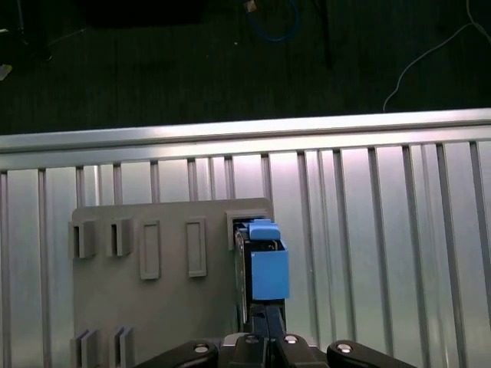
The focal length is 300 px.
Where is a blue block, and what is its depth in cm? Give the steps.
Position in the image: (270, 271)
Endpoints: (269, 251), (271, 299)
Size in the image = sqrt((271 - 269)**2 + (299 - 251)**2) = 48 px
Actual size ~ 2.5 cm
Depth = focal length * actual size / size in the image = 300 * 2.5 / 48 = 15.6 cm
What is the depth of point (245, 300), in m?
0.164
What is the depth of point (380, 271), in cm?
33.0
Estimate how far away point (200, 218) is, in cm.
30.7
